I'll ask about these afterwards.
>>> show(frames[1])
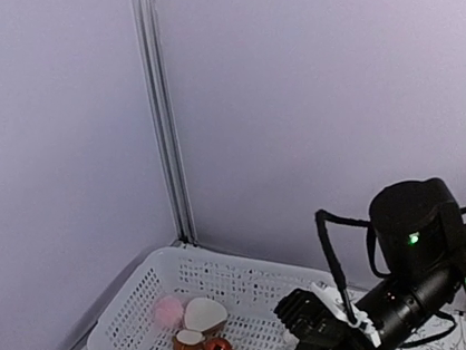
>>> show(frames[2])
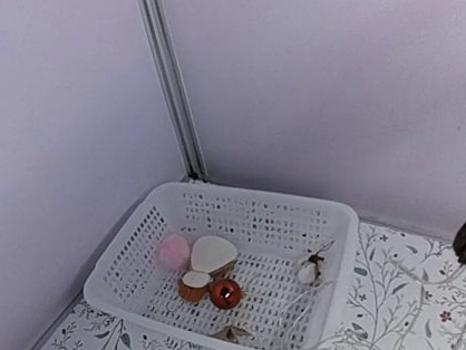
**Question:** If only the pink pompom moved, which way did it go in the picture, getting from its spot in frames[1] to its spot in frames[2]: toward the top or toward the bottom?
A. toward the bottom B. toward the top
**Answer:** B.

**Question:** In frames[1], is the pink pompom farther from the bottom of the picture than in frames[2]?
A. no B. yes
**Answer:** A.

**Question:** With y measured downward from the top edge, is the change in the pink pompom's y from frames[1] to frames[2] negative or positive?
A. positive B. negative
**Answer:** B.

